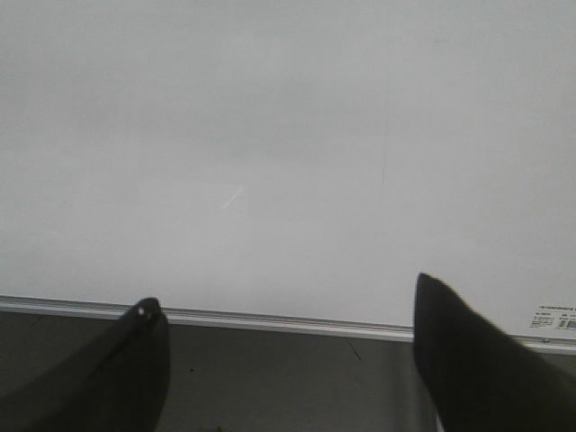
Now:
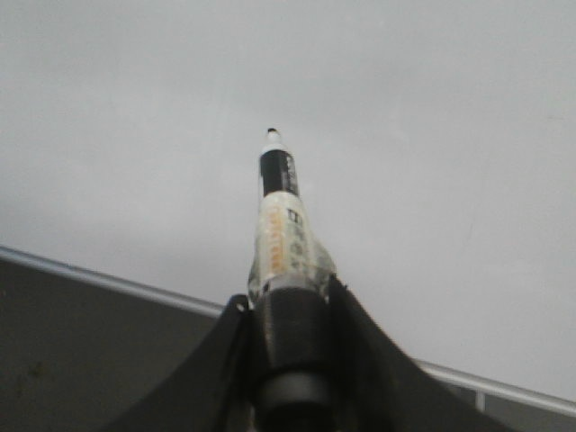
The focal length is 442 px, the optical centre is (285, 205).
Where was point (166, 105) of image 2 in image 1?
[31, 82]
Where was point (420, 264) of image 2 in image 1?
[342, 218]
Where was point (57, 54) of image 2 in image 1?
out of view
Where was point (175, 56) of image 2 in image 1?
[30, 21]
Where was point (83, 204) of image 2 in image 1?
out of view
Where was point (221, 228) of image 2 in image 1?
[125, 217]
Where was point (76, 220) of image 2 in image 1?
out of view
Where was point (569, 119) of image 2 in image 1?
[455, 34]
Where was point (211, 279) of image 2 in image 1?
[126, 279]
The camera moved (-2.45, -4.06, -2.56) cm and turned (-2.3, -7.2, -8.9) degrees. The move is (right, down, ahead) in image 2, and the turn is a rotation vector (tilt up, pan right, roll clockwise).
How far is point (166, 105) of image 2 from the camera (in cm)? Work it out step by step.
Same point in image 1: (31, 82)
Lens distortion: small
Corrected for the turn = (31, 82) rotated by (2.3, 7.2, 8.9) degrees = (119, 38)
Parallax in y = 38 - 105 = -67 px
Pixels from centre = 38 - 205 = -167 px
Depth = (focal length * move down - pixels from centre * move ahead) / parallax = (442 * (-4.06) - (-167) * (-2.56)) / (-67) = (-1794.52 - 427.52) / (-67) = -2222.04 / (-67) = 33.2 cm
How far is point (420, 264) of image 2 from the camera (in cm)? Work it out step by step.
Same point in image 1: (342, 218)
Lens distortion: small
Corrected for the turn = (342, 218) rotated by (2.3, 7.2, 8.9) degrees = (398, 214)
Parallax in y = 214 - 264 = -50 px
Pixels from centre = 214 - 205 = 9 px
Depth = (focal length * move down - pixels from centre * move ahead) / parallax = (442 * (-4.06) - 9 * (-2.56)) / (-50) = (-1794.52 - (-23.04)) / (-50) = -1771.48 / (-50) = 35.4 cm
